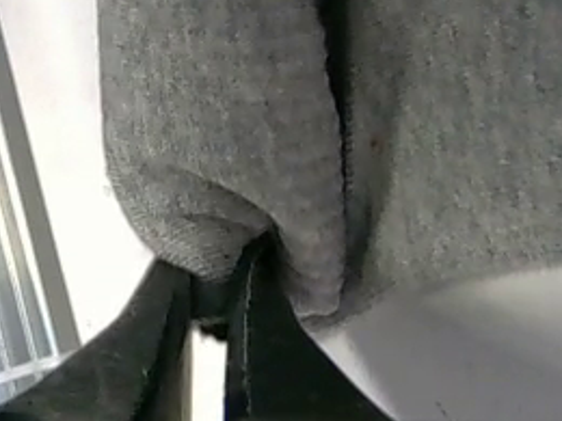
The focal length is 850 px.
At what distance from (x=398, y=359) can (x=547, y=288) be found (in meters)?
0.035

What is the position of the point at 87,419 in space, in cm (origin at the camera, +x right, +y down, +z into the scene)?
(-1.7, 1.8, 7.3)

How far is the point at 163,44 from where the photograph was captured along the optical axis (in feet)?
0.394

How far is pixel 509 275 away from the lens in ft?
0.410

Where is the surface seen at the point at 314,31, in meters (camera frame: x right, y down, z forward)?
(0.005, -0.027, 0.125)

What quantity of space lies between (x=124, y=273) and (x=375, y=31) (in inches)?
4.65

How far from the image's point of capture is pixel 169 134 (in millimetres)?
122

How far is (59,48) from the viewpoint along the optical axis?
229 mm

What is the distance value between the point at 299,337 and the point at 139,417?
0.094 ft

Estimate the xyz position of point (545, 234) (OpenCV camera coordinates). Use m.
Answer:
(0.034, 0.003, 0.113)

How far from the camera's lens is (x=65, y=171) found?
241 mm

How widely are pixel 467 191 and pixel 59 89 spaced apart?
147 mm

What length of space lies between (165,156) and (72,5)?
0.366ft

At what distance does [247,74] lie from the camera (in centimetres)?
12.0

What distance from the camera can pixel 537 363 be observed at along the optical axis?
124 mm

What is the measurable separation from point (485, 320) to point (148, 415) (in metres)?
0.068

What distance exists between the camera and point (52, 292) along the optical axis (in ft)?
0.861

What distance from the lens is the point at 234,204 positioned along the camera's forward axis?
0.127 meters
